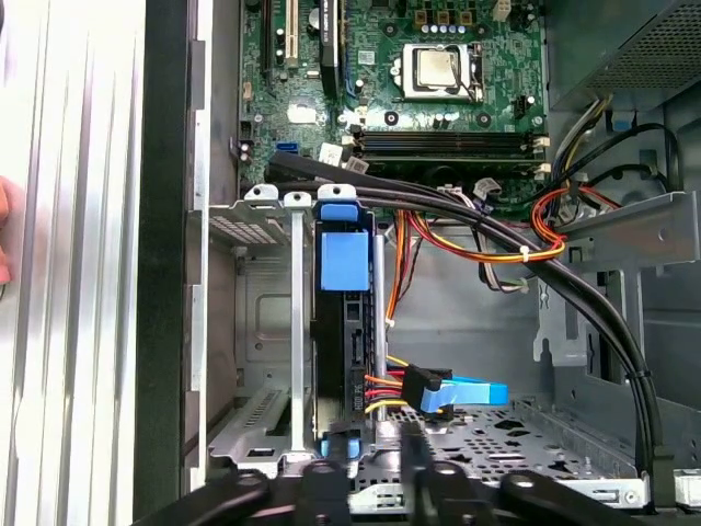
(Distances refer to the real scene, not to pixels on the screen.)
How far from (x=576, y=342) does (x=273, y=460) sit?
218 millimetres

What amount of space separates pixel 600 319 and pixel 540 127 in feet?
0.592

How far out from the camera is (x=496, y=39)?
1.151 feet

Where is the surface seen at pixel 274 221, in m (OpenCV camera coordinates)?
(-0.043, -0.026, 0.242)

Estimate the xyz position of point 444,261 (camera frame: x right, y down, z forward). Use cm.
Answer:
(7.6, -0.6, 35.4)

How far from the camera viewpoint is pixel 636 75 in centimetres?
30.2

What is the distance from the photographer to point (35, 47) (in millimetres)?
360

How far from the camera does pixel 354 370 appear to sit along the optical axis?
0.643 ft

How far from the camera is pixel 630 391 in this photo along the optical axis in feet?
0.813

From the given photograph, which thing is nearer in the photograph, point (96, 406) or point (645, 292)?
point (645, 292)

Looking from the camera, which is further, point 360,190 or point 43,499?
point 43,499

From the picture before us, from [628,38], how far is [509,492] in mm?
281

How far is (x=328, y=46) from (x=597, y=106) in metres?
0.215

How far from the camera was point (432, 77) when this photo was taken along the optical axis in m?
0.341

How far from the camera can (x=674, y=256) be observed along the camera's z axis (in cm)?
21.4

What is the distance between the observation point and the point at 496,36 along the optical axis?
0.351 metres

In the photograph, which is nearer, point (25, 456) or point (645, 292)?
point (645, 292)

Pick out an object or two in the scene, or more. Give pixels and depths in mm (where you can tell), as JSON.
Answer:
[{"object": "metal cage", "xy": [288, 363]}, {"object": "disk", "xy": [342, 330], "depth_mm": 197}, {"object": "blue cable", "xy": [467, 392]}]
